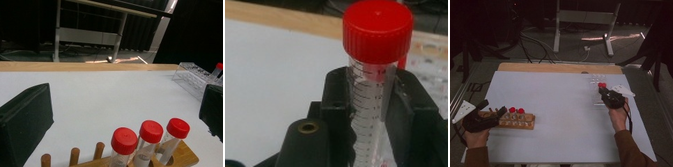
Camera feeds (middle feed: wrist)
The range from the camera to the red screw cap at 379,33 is 57 millimetres.
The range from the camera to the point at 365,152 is 95 millimetres.
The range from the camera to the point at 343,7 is 1838 millimetres.
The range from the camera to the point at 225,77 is 304 millimetres.
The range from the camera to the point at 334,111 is 73 millimetres.
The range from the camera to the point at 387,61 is 64 millimetres.
